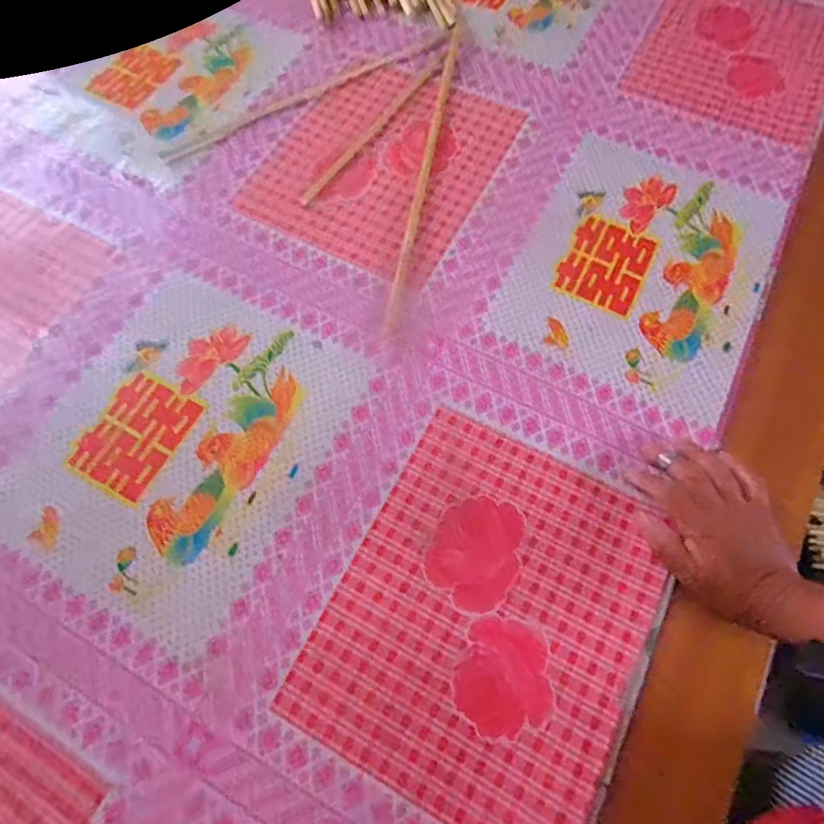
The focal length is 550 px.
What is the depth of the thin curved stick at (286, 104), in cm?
66.7
